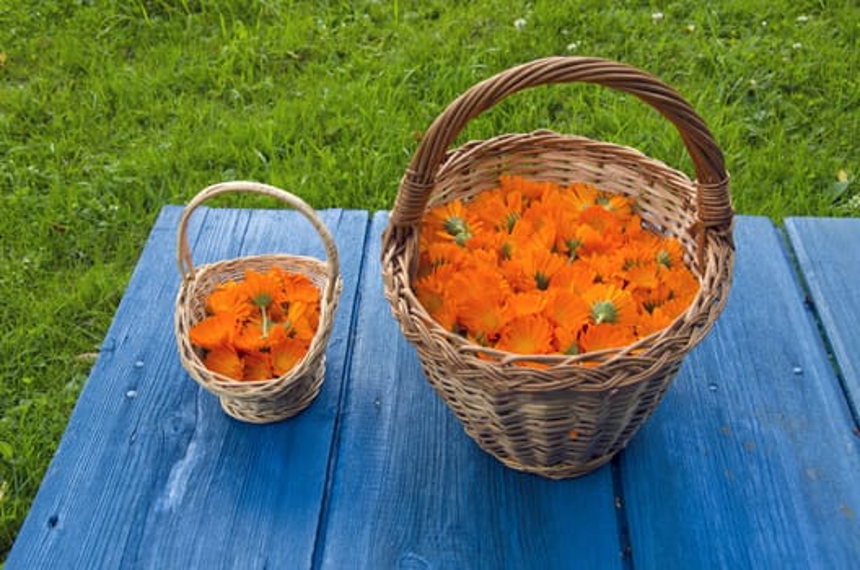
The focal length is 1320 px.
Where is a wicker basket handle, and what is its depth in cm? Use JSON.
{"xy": [567, 74], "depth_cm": 89.2}
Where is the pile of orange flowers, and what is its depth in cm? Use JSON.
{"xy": [549, 271], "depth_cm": 99.2}
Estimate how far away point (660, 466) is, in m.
1.005
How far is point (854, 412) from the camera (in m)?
1.040
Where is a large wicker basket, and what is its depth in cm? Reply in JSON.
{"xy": [582, 383], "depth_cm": 86.7}
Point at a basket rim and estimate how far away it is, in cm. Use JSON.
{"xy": [552, 360], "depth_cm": 87.2}
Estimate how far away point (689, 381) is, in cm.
106.9
